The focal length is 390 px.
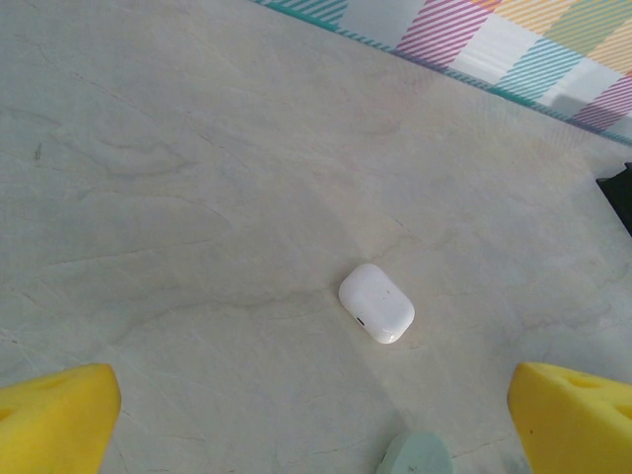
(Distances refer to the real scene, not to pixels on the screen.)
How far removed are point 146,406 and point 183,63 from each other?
287mm

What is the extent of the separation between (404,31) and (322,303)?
1.308 feet

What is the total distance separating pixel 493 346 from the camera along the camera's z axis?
1.121 feet

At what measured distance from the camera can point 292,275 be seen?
0.971ft

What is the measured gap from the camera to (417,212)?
38.0cm

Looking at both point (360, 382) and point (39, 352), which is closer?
point (39, 352)

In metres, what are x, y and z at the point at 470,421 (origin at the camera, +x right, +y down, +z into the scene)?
(0.124, 0.142, 0.299)

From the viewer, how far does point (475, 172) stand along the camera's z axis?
1.476ft

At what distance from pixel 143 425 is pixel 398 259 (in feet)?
0.757

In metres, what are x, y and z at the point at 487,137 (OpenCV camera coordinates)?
(0.227, -0.129, 0.496)

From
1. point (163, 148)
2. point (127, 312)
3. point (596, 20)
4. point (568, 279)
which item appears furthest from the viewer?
point (596, 20)

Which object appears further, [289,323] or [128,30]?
[128,30]

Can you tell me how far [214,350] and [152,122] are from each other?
0.611 ft

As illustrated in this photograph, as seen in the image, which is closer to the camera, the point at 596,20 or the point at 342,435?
the point at 342,435

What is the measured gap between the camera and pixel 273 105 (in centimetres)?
37.0

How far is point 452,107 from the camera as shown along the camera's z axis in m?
0.496

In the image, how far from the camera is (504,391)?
32.4 cm

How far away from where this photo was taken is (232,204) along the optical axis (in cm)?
30.3

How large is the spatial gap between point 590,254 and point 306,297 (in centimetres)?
38.7

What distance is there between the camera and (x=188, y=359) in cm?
24.1

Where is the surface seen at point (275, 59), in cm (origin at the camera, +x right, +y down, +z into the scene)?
(-3.7, -18.6, 40.2)

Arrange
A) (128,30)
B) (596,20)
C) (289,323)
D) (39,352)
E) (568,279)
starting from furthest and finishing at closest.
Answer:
(596,20), (568,279), (128,30), (289,323), (39,352)

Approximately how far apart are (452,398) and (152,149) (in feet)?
0.994
